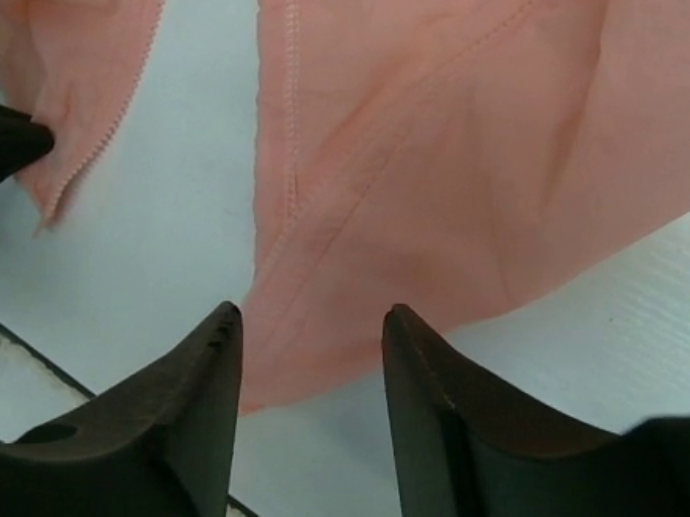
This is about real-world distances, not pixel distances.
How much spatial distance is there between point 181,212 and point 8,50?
128 mm

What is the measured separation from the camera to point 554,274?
20.2 centimetres

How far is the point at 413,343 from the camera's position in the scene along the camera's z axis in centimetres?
11.3

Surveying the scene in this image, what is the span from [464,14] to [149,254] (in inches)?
6.59

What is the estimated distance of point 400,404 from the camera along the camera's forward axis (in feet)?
0.380

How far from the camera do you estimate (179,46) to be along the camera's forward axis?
25.4 cm

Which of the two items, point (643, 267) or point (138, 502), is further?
point (643, 267)

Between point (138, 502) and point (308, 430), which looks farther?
point (308, 430)

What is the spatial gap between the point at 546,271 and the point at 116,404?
15.3 centimetres

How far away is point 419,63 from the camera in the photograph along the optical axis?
207 millimetres

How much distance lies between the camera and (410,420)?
0.345 ft

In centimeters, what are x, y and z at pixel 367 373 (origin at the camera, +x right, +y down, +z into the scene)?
(0.8, 4.4, 23.9)

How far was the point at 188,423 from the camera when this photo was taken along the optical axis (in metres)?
0.084

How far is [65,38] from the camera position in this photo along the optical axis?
0.273m

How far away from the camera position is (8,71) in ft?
0.964

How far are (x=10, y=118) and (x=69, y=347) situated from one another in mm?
114

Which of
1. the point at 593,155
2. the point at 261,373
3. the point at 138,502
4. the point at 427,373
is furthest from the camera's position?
the point at 261,373

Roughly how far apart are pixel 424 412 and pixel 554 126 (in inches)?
5.10

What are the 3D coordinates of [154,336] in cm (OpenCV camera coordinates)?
(-8.7, 3.5, 28.0)

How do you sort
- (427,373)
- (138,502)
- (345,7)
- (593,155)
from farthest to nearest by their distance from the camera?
(345,7), (593,155), (427,373), (138,502)

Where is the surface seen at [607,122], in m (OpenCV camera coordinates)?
(0.075, -0.039, 0.177)

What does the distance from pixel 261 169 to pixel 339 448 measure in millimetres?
115

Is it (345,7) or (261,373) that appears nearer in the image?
(345,7)
